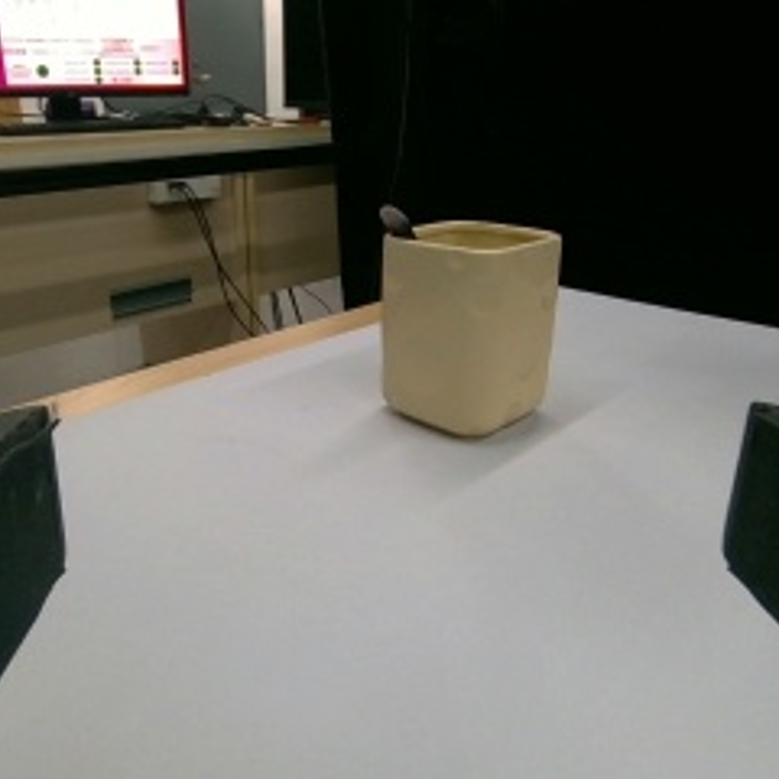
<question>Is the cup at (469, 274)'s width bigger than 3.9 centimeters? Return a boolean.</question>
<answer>true</answer>
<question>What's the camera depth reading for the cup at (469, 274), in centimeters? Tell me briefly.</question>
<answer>About 36.2 centimeters from the camera.</answer>
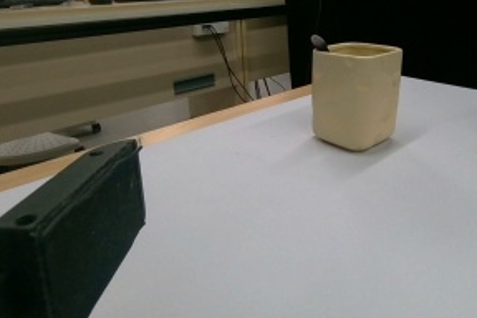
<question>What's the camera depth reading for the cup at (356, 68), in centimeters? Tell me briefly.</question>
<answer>About 36.8 centimeters from the camera.</answer>
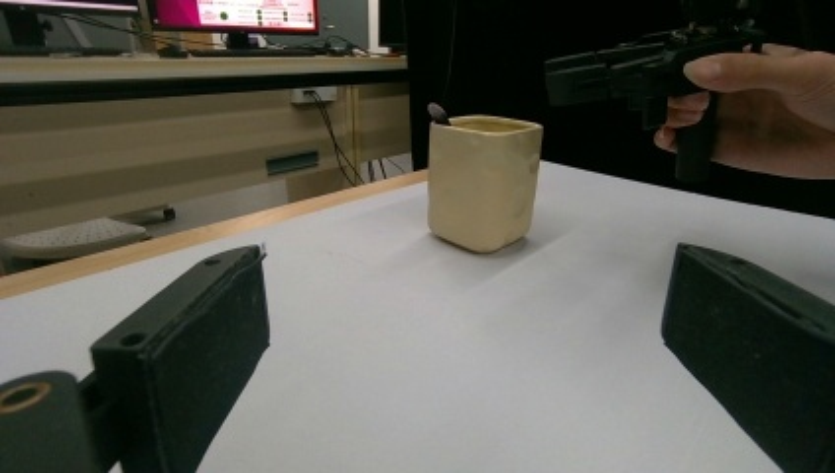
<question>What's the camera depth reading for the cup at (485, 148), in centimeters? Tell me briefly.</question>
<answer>About 34.3 centimeters from the camera.</answer>
